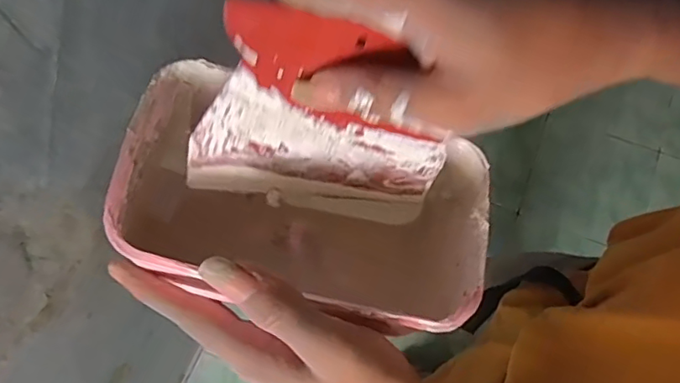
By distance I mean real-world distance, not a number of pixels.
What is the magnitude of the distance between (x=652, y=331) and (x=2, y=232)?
546 millimetres

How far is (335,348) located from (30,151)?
423 mm

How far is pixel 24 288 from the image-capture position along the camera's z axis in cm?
59.7

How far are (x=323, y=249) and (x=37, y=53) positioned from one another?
34.3 cm

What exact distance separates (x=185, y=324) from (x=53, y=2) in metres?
0.364

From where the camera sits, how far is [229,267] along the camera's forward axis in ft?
0.783

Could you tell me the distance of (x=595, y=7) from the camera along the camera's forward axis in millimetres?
203

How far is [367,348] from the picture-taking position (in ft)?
0.829

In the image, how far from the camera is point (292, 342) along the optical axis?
0.798 ft

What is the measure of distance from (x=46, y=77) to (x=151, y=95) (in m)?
0.305

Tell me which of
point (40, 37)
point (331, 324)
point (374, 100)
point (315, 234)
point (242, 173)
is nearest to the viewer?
point (374, 100)

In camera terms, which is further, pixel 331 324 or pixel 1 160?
pixel 1 160

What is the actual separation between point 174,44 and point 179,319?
1.620 ft

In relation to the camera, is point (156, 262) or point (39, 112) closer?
point (156, 262)

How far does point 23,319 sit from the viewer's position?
61.2cm

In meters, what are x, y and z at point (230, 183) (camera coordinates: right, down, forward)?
(-0.055, -0.004, 0.280)

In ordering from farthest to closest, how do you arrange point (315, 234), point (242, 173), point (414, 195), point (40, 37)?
point (40, 37), point (315, 234), point (414, 195), point (242, 173)

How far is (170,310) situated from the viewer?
27.3cm

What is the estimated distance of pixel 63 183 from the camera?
0.600 m

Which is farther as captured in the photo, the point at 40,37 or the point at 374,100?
the point at 40,37

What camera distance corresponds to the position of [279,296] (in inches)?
9.51

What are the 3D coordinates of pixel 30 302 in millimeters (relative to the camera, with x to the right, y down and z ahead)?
(-345, 124, 617)

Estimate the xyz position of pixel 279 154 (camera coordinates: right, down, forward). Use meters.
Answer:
(-0.029, -0.018, 0.270)
